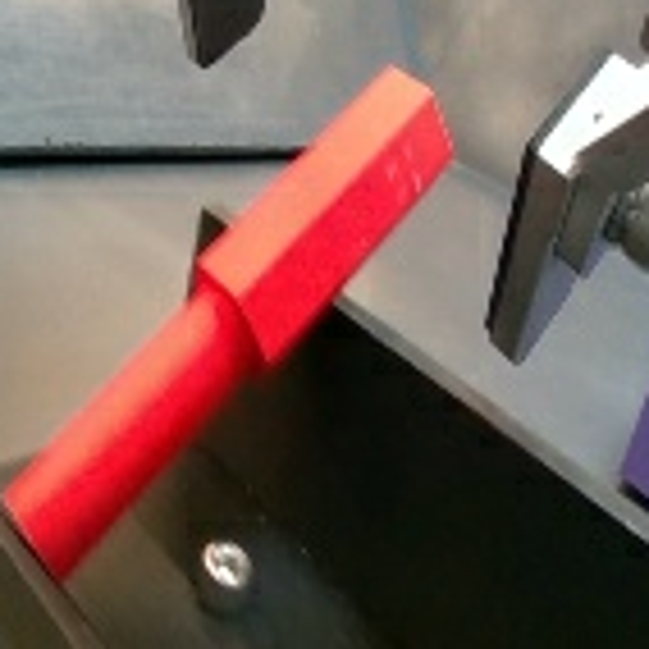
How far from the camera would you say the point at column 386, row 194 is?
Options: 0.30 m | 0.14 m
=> 0.14 m
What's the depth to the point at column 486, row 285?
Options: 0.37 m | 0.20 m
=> 0.37 m
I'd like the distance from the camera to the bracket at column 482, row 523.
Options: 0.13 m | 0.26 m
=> 0.13 m
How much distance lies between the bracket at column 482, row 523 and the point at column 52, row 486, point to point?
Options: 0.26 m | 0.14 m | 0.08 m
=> 0.08 m
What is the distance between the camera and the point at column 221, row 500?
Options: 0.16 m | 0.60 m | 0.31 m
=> 0.16 m
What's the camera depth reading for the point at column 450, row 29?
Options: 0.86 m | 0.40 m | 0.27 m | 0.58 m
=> 0.58 m
